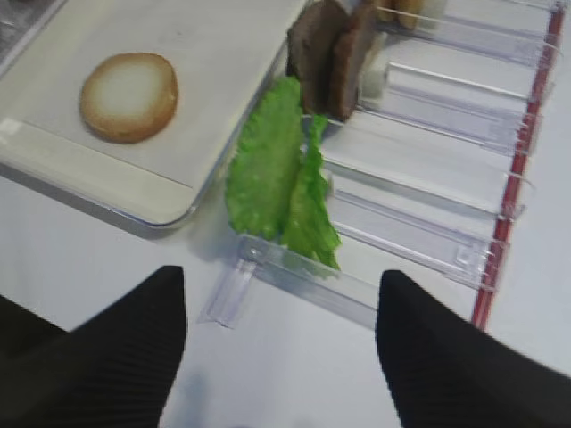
Prompt: Give me the depth of point x=285, y=379. I need it in millimetres. Answer in a sentence.
Response: The camera is 306 mm from point x=285, y=379.

Prompt: Give me the depth of point x=75, y=259. I need it in millimetres. Answer in a sentence.
Response: The camera is 367 mm from point x=75, y=259.

Prompt: Give me the depth of point x=152, y=296. I need it in millimetres. Answer in a sentence.
Response: The camera is 97 mm from point x=152, y=296.

Prompt: Give me the depth of point x=316, y=180. I need it in millimetres. Answer in a sentence.
Response: The camera is 262 mm from point x=316, y=180.

Prompt: Give me the depth of point x=45, y=29. I need it in millimetres. Answer in a sentence.
Response: The camera is 461 mm from point x=45, y=29.

